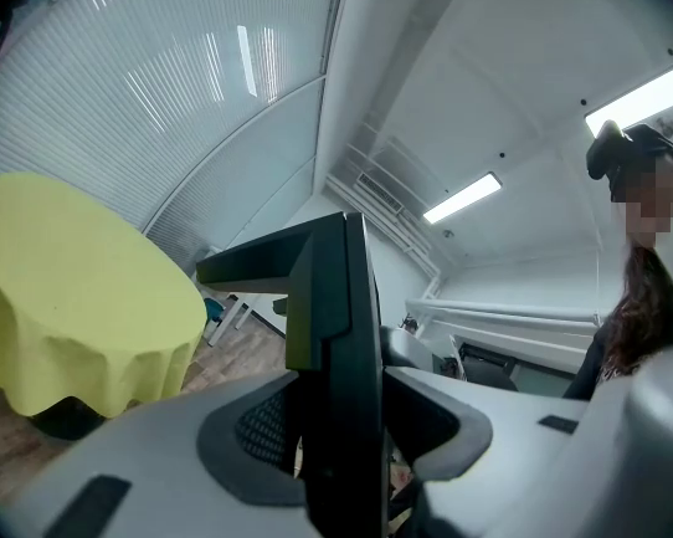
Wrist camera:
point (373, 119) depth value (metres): 2.19
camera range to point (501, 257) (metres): 2.40
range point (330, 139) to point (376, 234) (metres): 1.88
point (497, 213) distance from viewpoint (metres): 1.95
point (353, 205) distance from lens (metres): 3.22
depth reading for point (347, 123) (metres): 2.04
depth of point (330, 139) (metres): 2.07
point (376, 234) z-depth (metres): 3.47
